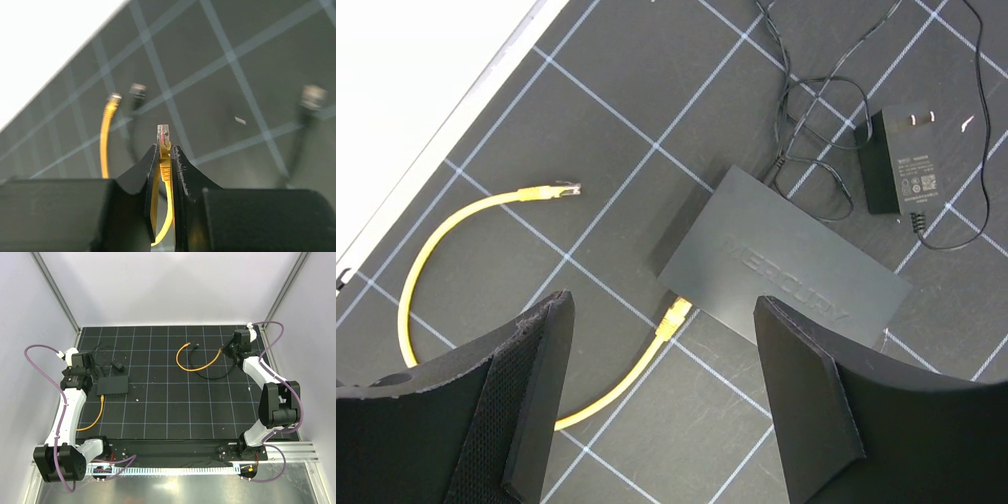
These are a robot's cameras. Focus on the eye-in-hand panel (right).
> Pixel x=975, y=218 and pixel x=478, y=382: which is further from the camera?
pixel x=975, y=218
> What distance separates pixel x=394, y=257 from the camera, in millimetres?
roughly 308 millimeters
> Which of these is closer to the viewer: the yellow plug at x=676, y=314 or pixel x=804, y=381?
pixel x=804, y=381
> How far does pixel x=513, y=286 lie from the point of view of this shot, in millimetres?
roughly 312 millimeters
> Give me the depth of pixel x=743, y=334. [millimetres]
roughly 293 millimeters
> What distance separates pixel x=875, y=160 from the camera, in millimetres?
roughly 295 millimeters
